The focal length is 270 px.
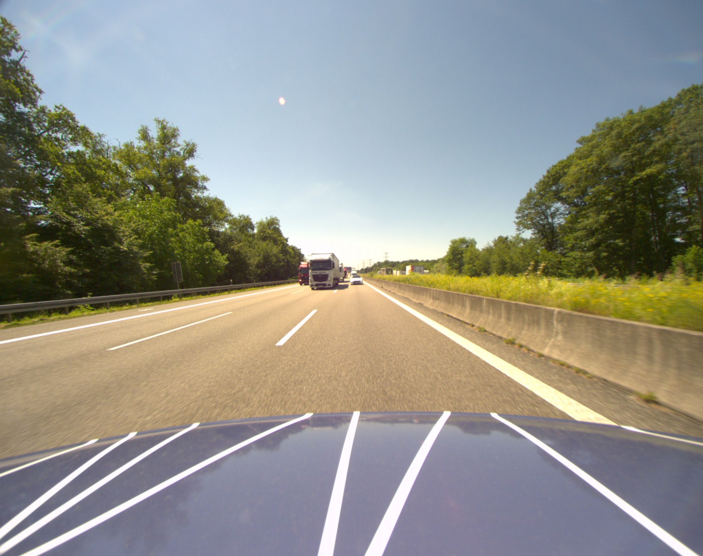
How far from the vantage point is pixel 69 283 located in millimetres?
17901

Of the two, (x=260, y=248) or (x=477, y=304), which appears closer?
(x=477, y=304)

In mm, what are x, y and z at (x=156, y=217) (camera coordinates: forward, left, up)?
(28215, 20242, 6298)

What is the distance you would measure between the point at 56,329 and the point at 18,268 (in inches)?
372

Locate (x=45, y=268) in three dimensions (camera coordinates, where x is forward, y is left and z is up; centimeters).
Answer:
(1577, 1756, 55)

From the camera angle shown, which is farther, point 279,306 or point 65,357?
point 279,306

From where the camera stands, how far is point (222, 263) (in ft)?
112

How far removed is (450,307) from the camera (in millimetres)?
9089

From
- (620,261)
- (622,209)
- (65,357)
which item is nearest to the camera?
(65,357)

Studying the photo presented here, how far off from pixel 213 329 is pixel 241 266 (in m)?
40.2

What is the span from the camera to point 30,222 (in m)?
16.8

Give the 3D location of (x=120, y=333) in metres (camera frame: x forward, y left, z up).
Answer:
(8.57, 7.25, -1.76)

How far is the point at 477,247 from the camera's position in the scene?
62.4 m

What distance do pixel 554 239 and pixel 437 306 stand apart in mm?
73631

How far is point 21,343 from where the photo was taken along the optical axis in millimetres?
7948

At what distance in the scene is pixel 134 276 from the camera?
2166 cm

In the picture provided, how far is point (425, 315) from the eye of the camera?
9.97 metres

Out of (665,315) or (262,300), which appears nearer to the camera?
(665,315)

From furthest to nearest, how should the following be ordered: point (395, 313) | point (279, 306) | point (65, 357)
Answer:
1. point (279, 306)
2. point (395, 313)
3. point (65, 357)

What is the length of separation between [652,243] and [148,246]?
66015mm

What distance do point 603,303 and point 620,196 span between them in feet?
167

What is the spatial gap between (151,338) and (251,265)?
45111mm

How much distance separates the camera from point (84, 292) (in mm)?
19104
